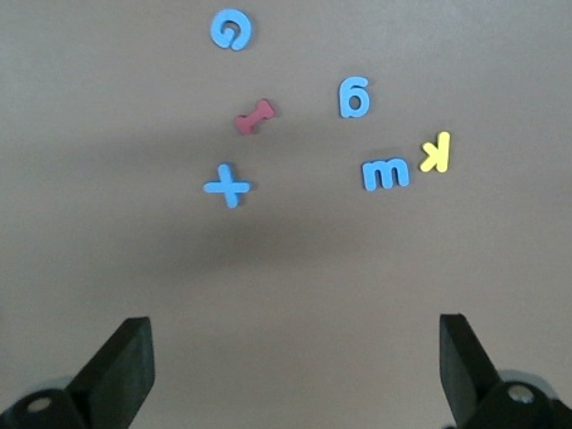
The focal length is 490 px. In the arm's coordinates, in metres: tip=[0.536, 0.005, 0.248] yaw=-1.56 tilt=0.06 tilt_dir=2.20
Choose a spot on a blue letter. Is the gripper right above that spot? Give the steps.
Blue letter: at (389, 167)
Where the gripper would land: (327, 171)
Gap right in the image ≈ 0.052 m
Gap up in the image ≈ 0.004 m
Image right, in the arm's axes = (cos(yaw), sin(yaw)) = (cos(-1.56), sin(-1.56)) = (0.011, -1.000)
Image up, in the arm's axes = (-sin(yaw), cos(yaw)) = (1.000, 0.011)
Move = gap right × image right + gap up × image up = 0.052 × (0.011, -1.000) + 0.004 × (1.000, 0.011) = (0.005, -0.052) m
Target = tip + move = (0.536, 0.005) + (0.005, -0.052) = (0.541, -0.047) m
Length of the move = √(0.005² + (-0.052)²) = 0.052 m
Lined up (within 0.02 m)? 0.052 ≥ 0.02, so no
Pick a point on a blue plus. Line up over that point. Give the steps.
Blue plus: at (227, 186)
Where the gripper would land: (327, 171)
Gap right in the image ≈ -0.083 m
Gap up in the image ≈ -0.011 m
Image right, in the arm's axes = (cos(yaw), sin(yaw)) = (cos(-1.56), sin(-1.56)) = (0.011, -1.000)
Image up, in the arm's axes = (-sin(yaw), cos(yaw)) = (1.000, 0.011)
Move = gap right × image right + gap up × image up = -0.083 × (0.011, -1.000) + (-0.011) × (1.000, 0.011) = (-0.012, 0.083) m
Target = tip + move = (0.536, 0.005) + (-0.012, 0.083) = (0.524, 0.088) m
Length of the move = √((-0.012)² + 0.083²) = 0.084 m
Lined up before the move (within 0.02 m)? 0.084 ≥ 0.02, so no
